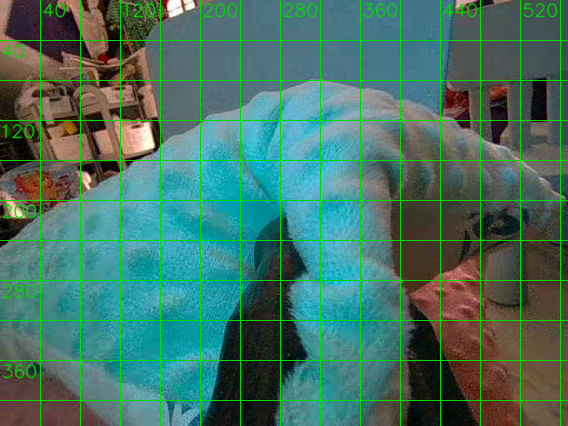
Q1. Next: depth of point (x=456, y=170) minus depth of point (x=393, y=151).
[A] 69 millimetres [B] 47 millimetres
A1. B

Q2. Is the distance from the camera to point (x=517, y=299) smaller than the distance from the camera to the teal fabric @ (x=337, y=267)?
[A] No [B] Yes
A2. A

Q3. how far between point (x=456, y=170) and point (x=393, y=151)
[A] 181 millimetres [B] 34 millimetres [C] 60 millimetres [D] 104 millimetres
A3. C

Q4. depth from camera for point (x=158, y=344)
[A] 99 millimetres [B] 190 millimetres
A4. A

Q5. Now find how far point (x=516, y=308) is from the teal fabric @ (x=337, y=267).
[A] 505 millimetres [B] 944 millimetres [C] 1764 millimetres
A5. B

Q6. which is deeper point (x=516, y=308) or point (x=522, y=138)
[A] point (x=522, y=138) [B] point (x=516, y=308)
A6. A

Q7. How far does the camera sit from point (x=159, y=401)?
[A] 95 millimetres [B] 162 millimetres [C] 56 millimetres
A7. A

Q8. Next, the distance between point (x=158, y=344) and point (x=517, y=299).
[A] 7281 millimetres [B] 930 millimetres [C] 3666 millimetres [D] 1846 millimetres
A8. B

